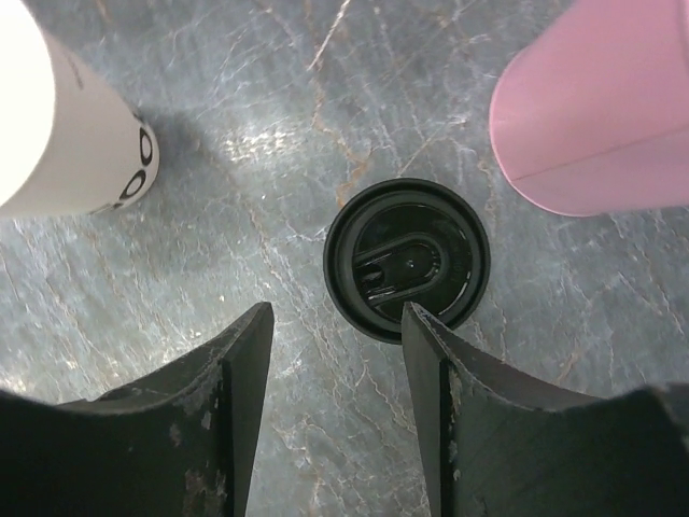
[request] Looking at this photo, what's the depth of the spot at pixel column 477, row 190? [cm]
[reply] 24.1 cm.
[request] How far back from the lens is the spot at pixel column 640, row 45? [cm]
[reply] 12.0 cm.
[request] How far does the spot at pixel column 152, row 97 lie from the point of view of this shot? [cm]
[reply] 23.6 cm.
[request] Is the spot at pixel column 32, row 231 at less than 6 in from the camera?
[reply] Nope.
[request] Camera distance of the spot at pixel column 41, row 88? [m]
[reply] 0.126 m.
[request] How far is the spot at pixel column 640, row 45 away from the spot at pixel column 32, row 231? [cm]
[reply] 29.3 cm.
